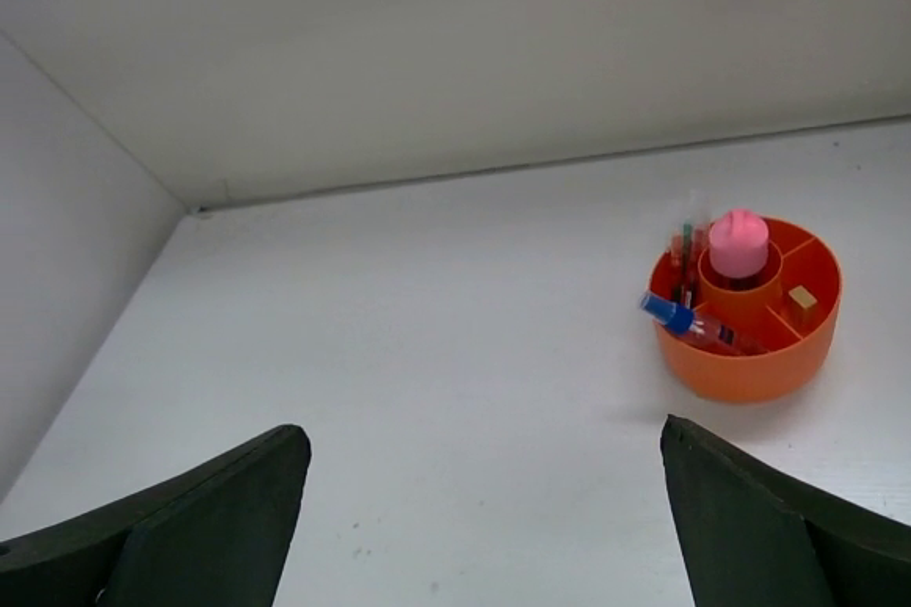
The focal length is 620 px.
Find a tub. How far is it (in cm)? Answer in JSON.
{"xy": [742, 359], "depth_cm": 47.0}
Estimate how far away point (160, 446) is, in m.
0.736
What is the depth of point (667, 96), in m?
0.718
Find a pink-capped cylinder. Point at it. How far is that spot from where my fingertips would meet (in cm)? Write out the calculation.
Where the fingertips would meet: at (483, 434), depth ≈ 14.9 cm
Pink-capped cylinder: at (739, 242), depth ≈ 45.1 cm
Forward = object depth - fingertip depth = 45.1 - 14.9 = 30.2 cm
Right of the fingertips ≈ 17.6 cm
Down from the fingertips ≈ -10.1 cm
Total distance = sqrt(forward^2 + right^2 + down^2) = sqrt(30.2^2 + 17.6^2 + (-10.1)^2) = 36.4 cm
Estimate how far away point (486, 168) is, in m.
0.860
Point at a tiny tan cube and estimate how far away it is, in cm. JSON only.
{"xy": [803, 301], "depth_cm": 48.8}
